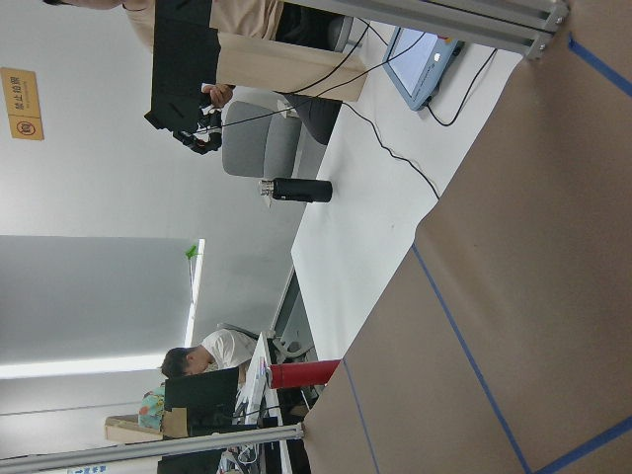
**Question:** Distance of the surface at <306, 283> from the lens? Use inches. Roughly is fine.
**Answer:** It's about 64 in away.

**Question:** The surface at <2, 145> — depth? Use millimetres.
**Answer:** Roughly 2493 mm from the viewpoint.

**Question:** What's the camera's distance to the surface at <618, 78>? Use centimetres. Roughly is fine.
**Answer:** The depth is 47 cm.

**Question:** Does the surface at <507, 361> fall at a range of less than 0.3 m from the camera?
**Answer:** nope

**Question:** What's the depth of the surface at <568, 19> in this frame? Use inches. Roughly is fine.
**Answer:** Depth: 21 in.

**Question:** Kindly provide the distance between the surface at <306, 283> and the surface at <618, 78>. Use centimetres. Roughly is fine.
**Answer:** approx 126 cm

